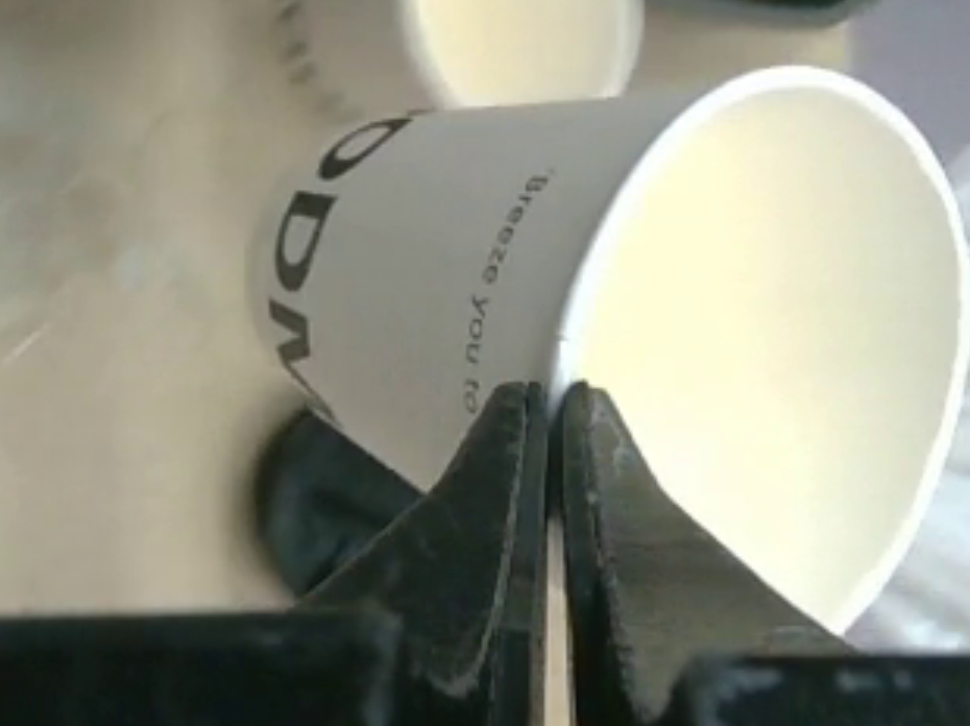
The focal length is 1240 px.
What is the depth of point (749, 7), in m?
0.503
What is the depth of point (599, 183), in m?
0.151
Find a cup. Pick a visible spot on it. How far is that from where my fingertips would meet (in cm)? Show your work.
Where the fingertips would meet: pixel (557, 411), depth: about 14.9 cm
Cup: pixel (736, 258), depth: about 20.8 cm
Forward = object depth - fingertip depth = 20.8 - 14.9 = 5.9 cm
Right of the fingertips: about 3.0 cm
Down from the fingertips: about -1.9 cm
Total distance = sqrt(forward^2 + right^2 + down^2) = sqrt(5.9^2 + 3.0^2 + (-1.9)^2) = 6.9 cm
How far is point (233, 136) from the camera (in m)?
0.426
